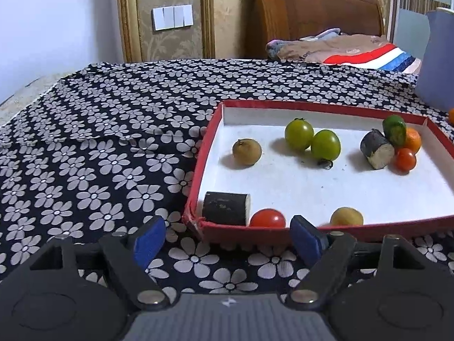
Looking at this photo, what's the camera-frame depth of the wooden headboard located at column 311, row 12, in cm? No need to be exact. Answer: 132 cm
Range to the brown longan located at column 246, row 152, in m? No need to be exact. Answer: 0.27 m
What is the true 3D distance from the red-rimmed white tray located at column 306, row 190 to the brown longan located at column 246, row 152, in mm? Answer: 71 mm
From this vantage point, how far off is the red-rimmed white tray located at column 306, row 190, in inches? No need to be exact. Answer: 10 in
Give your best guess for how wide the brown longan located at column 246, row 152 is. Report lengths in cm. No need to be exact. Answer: 3 cm
